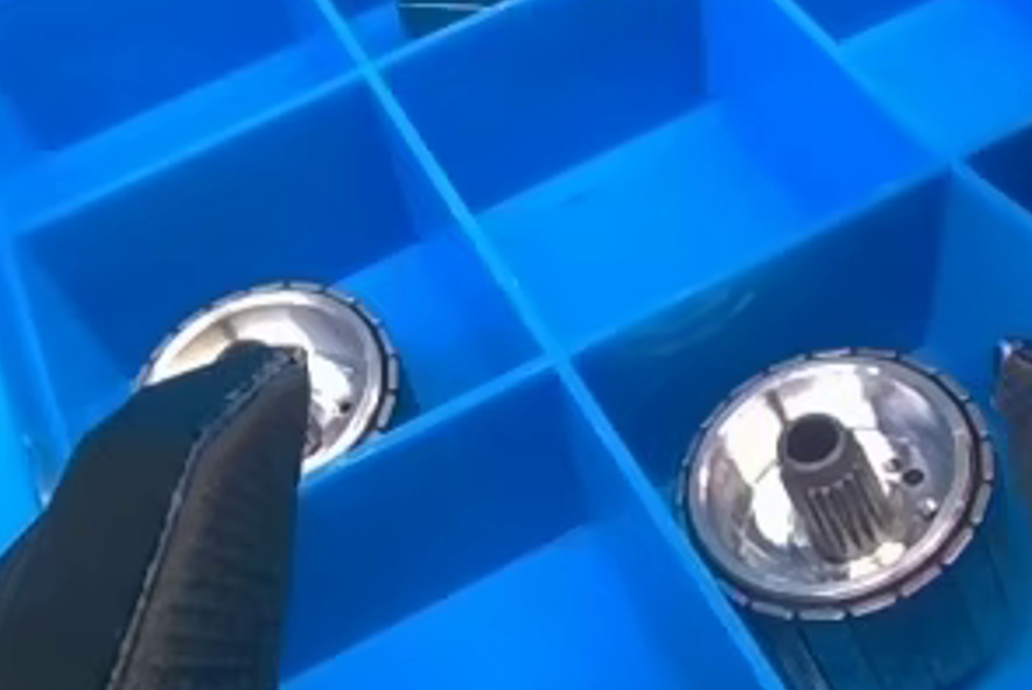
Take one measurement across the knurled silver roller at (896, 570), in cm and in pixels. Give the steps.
Physical span ≈ 3.9 cm
Opposite edges: (768, 373), (967, 678)
Span in pixels = √((967 - 768)² + (678 - 373)²) = 364 px
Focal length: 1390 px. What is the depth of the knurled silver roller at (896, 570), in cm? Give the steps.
Distance = focal length × physical span / span in pixels = 1390 × 3.9 / 364 = 14.9 cm
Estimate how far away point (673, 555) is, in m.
0.139
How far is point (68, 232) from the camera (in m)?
0.181
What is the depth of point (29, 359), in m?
0.151
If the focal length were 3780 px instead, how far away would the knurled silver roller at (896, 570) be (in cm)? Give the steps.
Distance = focal length × physical span / span in pixels = 3780 × 3.9 / 364 = 40.5 cm
